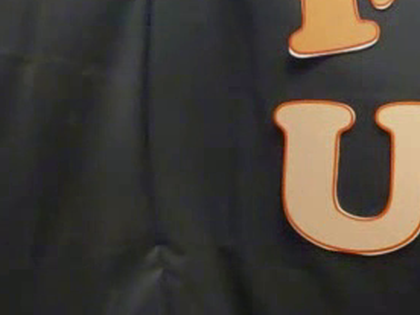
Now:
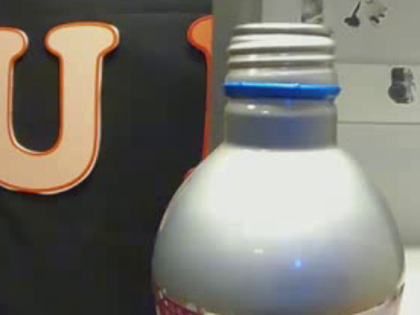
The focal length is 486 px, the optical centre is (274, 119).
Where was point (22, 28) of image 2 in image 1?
[348, 103]
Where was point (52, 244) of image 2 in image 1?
[362, 298]
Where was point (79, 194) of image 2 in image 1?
[401, 256]
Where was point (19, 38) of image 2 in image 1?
[345, 113]
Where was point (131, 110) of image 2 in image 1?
out of view
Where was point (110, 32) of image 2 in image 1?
out of view
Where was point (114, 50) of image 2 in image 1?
out of view
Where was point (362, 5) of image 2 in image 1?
out of view
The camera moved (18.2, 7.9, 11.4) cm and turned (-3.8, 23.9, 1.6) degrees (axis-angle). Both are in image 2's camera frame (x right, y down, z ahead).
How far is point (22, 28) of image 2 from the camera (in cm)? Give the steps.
Match in image 1: (348, 103)
Lens distortion: too large to triangulate
Depth ≈ 69.2 cm
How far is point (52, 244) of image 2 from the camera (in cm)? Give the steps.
Match in image 1: (362, 298)
Lens distortion: too large to triangulate
Depth ≈ 69.1 cm
